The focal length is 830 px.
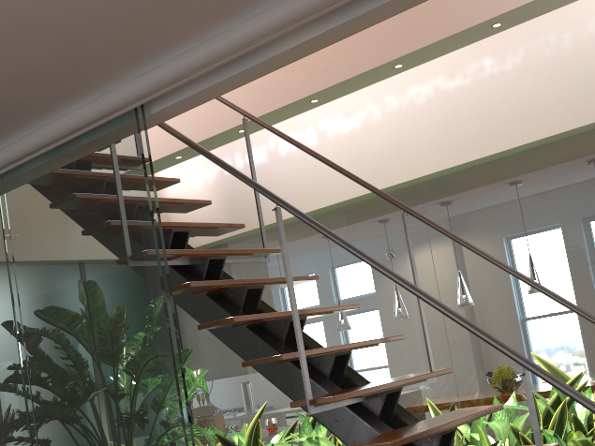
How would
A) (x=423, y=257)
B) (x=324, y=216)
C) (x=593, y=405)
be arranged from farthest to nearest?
(x=324, y=216) → (x=423, y=257) → (x=593, y=405)

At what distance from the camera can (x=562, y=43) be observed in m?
4.37

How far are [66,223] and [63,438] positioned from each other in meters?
0.83

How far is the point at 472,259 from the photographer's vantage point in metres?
4.86

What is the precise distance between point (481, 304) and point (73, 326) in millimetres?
2508

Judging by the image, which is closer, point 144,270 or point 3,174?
point 144,270

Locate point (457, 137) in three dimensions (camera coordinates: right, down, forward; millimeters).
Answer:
(926, -495, 4777)

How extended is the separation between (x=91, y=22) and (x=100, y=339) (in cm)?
122

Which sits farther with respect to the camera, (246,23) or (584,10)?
(584,10)

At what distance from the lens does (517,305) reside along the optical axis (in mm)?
4662

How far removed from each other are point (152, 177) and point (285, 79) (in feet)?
5.94

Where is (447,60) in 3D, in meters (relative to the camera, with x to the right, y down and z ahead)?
(0.87, -0.94, 4.83)

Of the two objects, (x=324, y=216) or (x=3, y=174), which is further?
(x=324, y=216)

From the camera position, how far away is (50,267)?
131 inches

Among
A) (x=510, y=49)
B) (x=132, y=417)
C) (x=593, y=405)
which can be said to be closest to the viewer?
(x=593, y=405)

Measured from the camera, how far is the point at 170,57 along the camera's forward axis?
2740 millimetres

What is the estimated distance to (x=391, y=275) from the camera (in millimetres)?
2540

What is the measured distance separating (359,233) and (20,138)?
2.60 meters

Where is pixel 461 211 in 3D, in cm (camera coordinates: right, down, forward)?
(98, -7, 491)

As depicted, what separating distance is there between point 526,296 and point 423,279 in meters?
0.69

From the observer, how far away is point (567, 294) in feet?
14.7

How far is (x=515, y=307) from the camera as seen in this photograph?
4670 mm

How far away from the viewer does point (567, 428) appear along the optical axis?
3.89 meters
